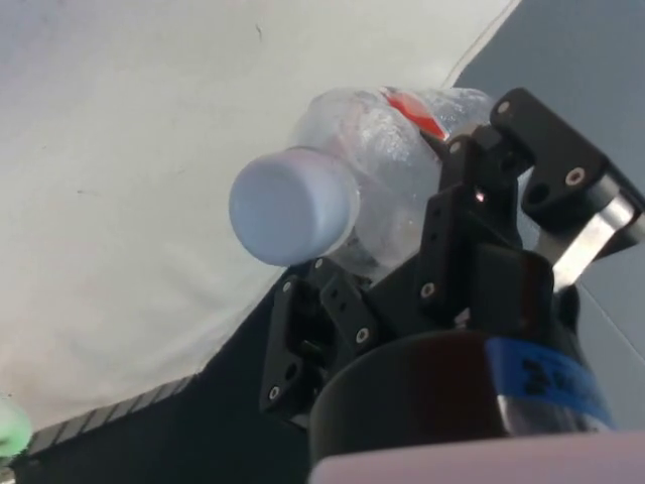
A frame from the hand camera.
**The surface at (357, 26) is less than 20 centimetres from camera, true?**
Nope

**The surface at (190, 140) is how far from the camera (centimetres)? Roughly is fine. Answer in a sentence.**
The depth of the surface at (190, 140) is 44 centimetres.

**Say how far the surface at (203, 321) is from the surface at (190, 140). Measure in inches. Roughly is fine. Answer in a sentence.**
Measured point to point, the surface at (203, 321) and the surface at (190, 140) are 15 inches apart.

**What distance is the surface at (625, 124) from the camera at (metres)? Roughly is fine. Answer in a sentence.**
From where the picture was taken, the surface at (625, 124) is about 0.96 metres away.

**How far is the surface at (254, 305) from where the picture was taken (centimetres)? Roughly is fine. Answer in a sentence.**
The surface at (254, 305) lies at roughly 85 centimetres from the camera.

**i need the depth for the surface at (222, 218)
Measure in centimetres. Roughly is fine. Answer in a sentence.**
The surface at (222, 218) lies at roughly 57 centimetres from the camera.

